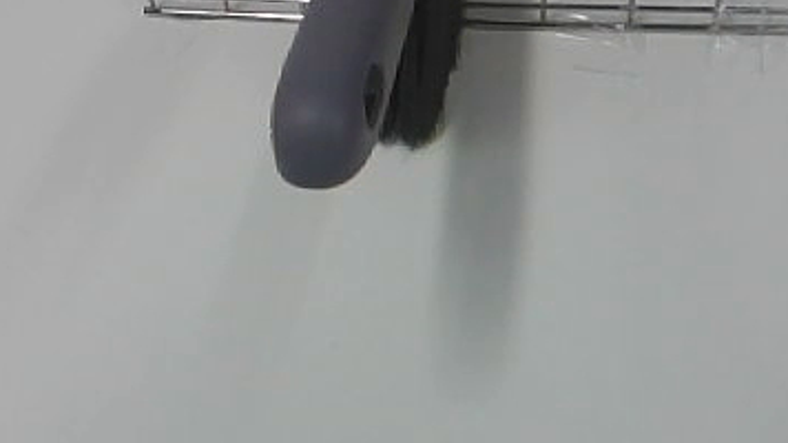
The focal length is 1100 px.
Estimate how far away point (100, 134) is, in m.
0.485
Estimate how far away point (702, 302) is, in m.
0.416
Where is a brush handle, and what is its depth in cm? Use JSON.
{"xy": [341, 65], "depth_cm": 30.1}
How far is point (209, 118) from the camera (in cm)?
48.5
